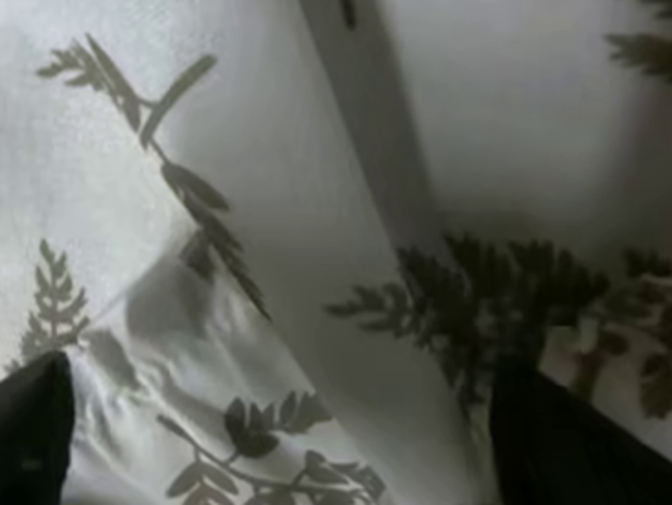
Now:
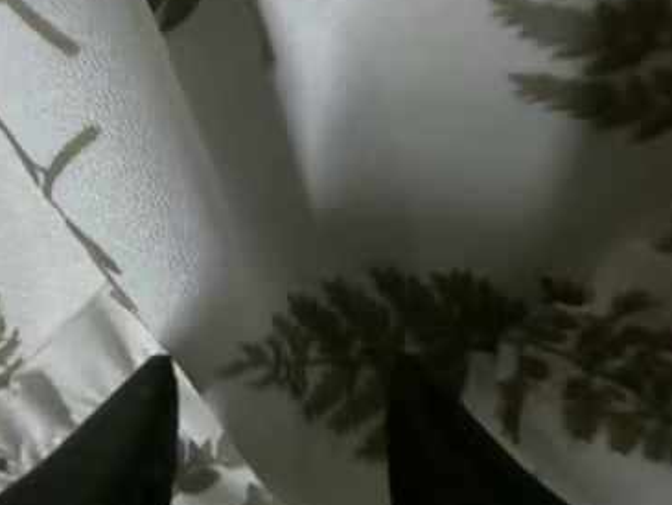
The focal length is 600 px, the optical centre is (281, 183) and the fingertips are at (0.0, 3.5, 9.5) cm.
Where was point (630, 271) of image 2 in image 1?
out of view
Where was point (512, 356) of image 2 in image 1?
[591, 329]
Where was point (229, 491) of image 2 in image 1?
[288, 456]
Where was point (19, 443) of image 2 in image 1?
[84, 400]
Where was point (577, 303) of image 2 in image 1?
[665, 275]
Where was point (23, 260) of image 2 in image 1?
[90, 221]
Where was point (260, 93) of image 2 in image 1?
[345, 54]
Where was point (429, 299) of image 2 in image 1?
[507, 269]
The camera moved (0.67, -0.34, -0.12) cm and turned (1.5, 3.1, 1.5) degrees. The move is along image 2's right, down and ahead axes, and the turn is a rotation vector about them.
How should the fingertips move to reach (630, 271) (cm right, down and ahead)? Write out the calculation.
Same point in image 1: out of view, so can't triangulate
Depth ~ 9.9 cm
Right of the camera = (x - centre x) * depth / focal length = (630 - 281) * 9.9 / 600 = 5.8 cm
Down from the camera = (y - centre y) * depth / focal length = (271 - 183) * 9.9 / 600 = 1.5 cm
From the fingertips = (right, down, depth) - fingertips = (5.8, 1.5, 9.9) - (0.0, 3.5, 9.5) = (5.8, -2.0, 0.4) cm
If I closed now, would that point be between the fingertips? no
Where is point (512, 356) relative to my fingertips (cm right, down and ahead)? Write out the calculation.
Same point in image 1: (591, 329)
Lens distortion: small
With the camera's turn undone = (591, 329) rotated by (-1.5, -3.1, -1.5) degrees = (557, 334)
Parallax in x = 557 - 512 = 45 px
Pixels from centre = 557 - 281 = 276 px
Depth = (focal length * move right - pixels from centre * move ahead) / parallax = (600 * 0.67 - 276 * (-0.12)) / 45 = (402 - (-33.12)) / 45 = 435.12 / 45 = 9.7 cm
Right of the camera = (x - centre x) * depth / focal length = (512 - 281) * 9.7 / 600 = 3.7 cm
Down from the camera = (y - centre y) * depth / focal length = (356 - 183) * 9.7 / 600 = 2.8 cm
From the fingertips = (right, down, depth) - fingertips = (3.7, 2.8, 9.7) - (0.0, 3.5, 9.5) = (3.7, -0.7, 0.2) cm
If I closed now, would that point be between the fingertips? maybe
